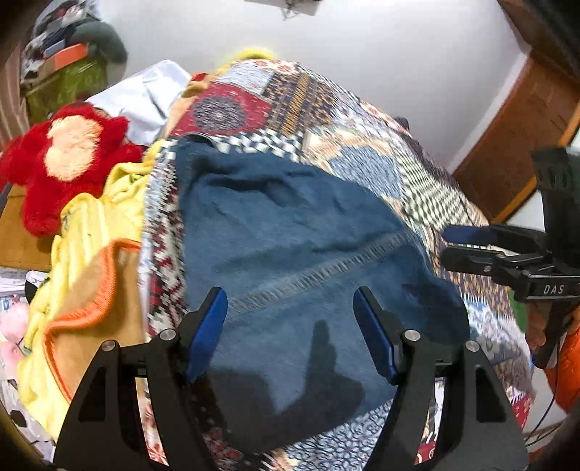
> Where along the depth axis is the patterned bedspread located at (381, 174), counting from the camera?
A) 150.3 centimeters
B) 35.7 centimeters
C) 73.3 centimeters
B) 35.7 centimeters
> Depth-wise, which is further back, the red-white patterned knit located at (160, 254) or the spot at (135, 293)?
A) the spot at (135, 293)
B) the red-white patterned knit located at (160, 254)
B) the red-white patterned knit located at (160, 254)
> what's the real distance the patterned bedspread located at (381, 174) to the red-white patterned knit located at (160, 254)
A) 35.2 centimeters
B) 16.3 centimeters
A) 35.2 centimeters
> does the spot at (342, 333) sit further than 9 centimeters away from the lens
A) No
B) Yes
B) Yes
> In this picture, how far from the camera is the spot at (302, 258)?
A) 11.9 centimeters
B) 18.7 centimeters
B) 18.7 centimeters
